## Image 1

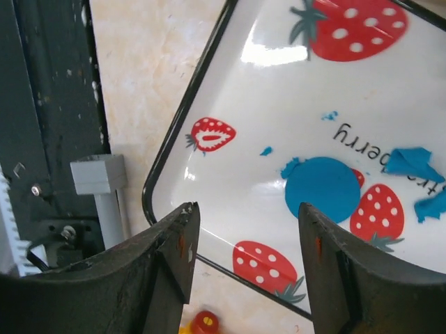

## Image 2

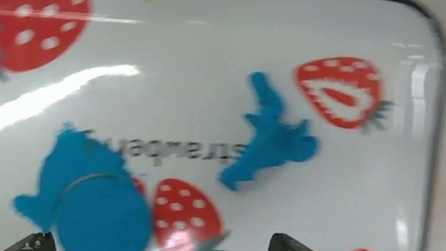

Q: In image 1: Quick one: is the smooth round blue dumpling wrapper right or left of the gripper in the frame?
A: right
